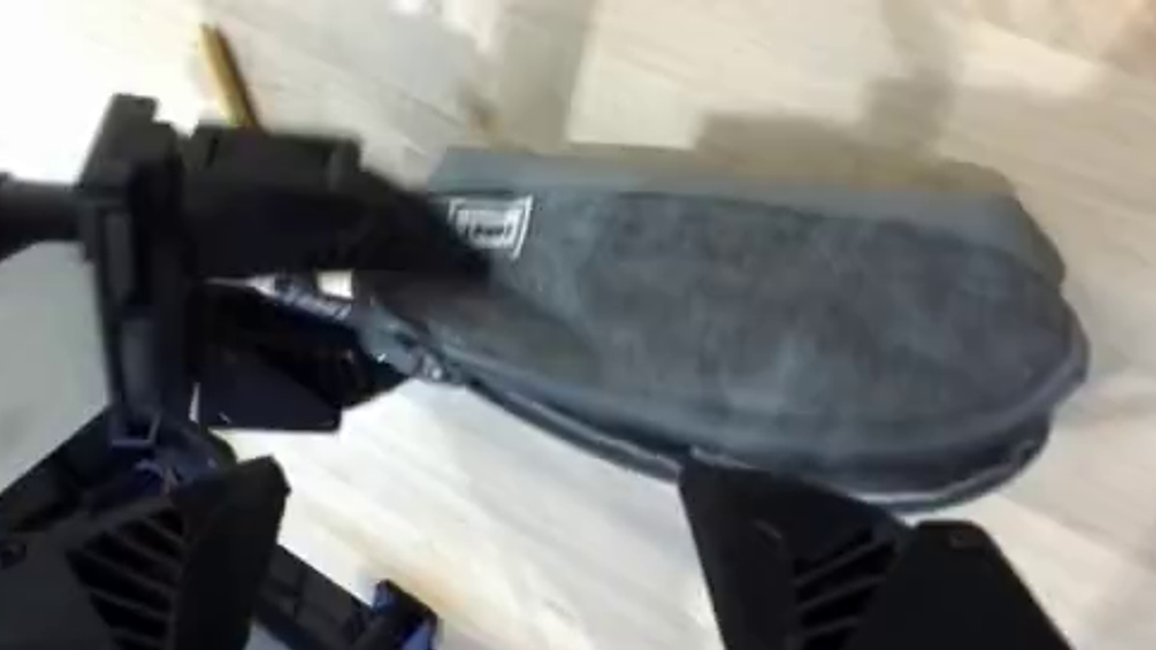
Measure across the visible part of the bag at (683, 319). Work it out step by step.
Physical size: about 20.6 cm
Opposite edges: (366, 281), (1084, 368)
Size in pixels = sqrt((1084 - 366)^2 + (368 - 281)^2) = 723 px
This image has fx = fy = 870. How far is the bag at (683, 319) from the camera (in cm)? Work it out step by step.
Distance from the camera = focal length * physical size / size in pixels = 870 * 20.6 / 723 = 24.8 cm
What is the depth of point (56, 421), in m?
0.258
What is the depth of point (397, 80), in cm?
35.5
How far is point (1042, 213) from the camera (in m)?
0.255
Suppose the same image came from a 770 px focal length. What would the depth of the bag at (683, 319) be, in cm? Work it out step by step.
Distance from the camera = focal length * physical size / size in pixels = 770 * 20.6 / 723 = 21.9 cm
